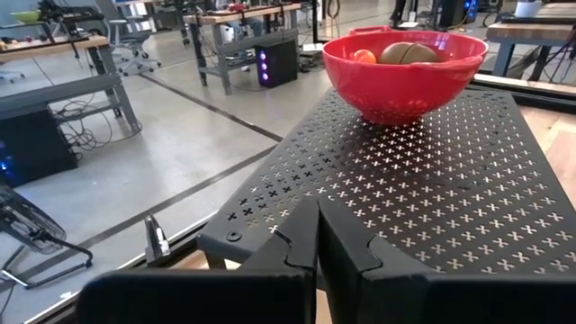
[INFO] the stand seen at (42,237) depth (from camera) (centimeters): 121.2
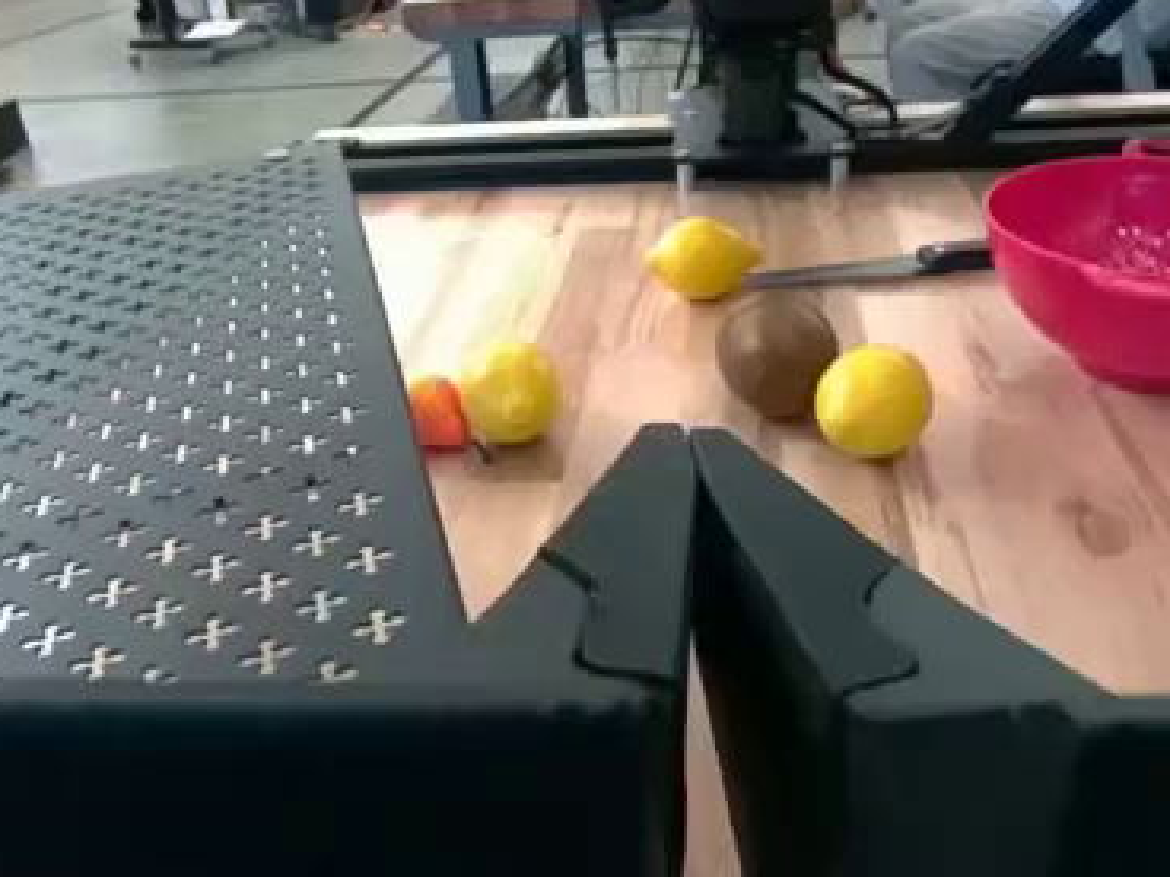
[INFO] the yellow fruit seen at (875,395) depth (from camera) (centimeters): 39.6
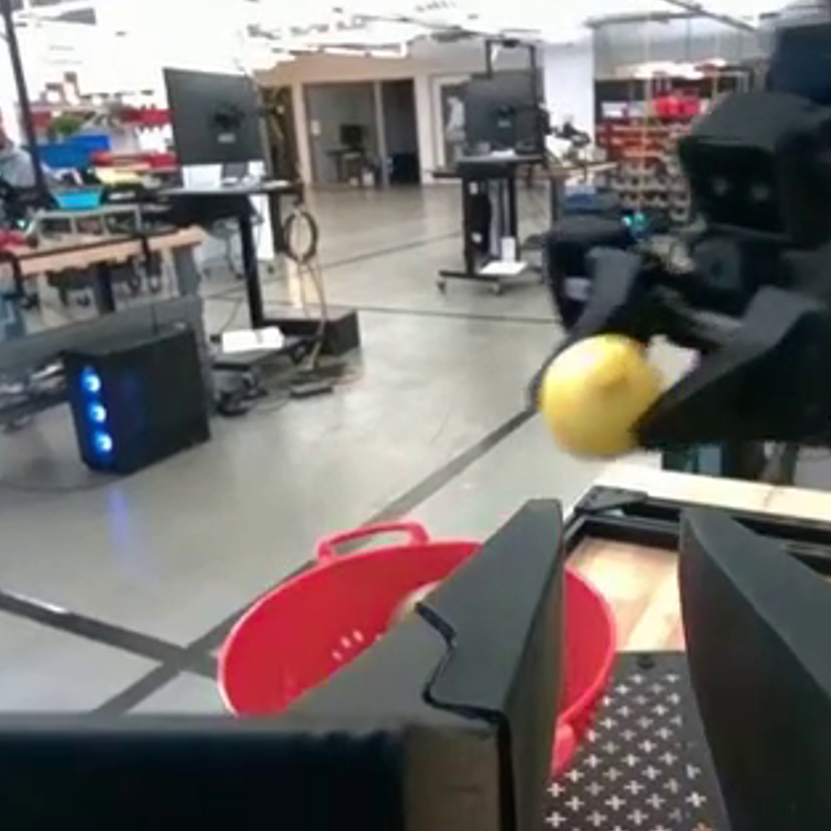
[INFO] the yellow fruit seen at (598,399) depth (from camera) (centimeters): 29.3
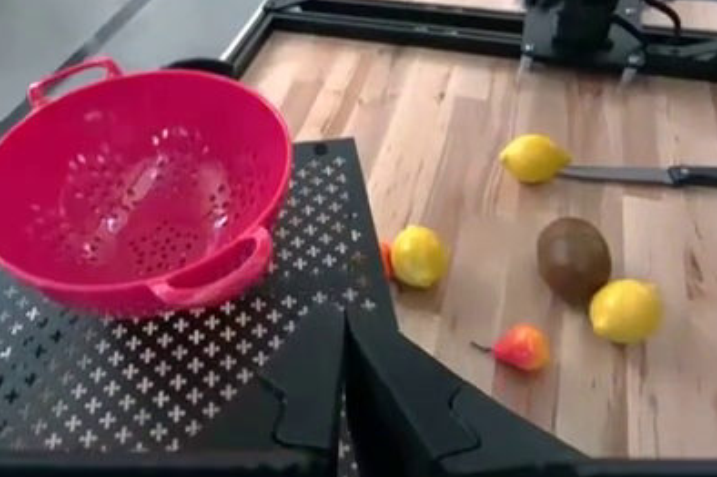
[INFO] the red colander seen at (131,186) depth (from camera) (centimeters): 34.2
